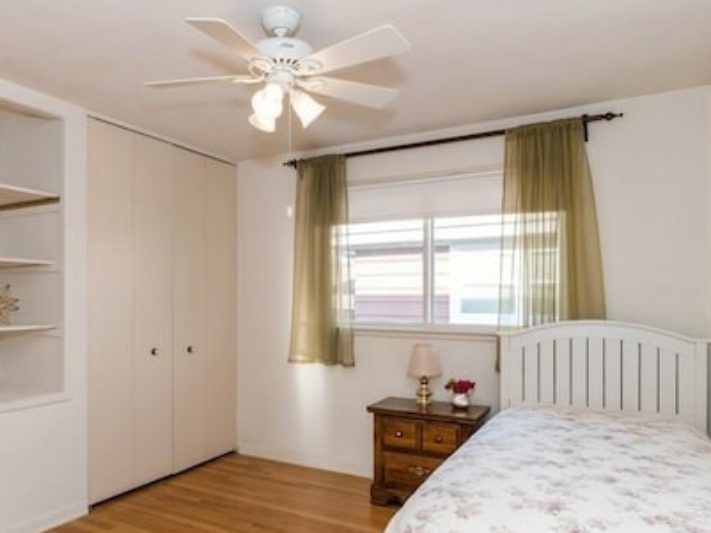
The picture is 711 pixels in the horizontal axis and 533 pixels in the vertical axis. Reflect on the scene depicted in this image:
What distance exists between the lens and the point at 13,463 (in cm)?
281

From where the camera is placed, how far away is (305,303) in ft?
13.7

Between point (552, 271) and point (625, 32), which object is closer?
point (625, 32)

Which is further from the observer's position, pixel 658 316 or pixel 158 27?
pixel 658 316

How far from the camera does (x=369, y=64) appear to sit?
2.78m

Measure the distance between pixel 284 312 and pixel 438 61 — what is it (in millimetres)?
2298

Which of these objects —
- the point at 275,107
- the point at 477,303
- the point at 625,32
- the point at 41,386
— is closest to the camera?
the point at 275,107

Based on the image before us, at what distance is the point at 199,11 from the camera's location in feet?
7.35

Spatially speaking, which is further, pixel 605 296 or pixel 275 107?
pixel 605 296

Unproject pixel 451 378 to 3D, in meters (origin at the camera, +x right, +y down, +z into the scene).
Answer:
(0.62, 0.75, 3.84)

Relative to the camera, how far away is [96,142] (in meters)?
3.39

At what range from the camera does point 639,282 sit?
3.43m

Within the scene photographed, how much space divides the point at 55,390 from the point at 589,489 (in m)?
2.78

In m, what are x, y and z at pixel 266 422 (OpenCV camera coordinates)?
(-0.71, 1.25, 4.43)

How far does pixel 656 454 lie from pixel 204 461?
3081 mm

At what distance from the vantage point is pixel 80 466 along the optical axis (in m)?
3.18

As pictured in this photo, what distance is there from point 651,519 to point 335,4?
2.02m

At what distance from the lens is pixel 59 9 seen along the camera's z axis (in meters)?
2.19

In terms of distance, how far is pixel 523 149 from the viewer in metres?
3.60

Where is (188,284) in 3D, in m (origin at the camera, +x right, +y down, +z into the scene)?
(-1.25, 0.13, 4.11)

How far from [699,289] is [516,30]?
5.88 feet

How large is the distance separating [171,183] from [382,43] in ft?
8.20

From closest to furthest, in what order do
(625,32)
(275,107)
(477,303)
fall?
(275,107)
(625,32)
(477,303)
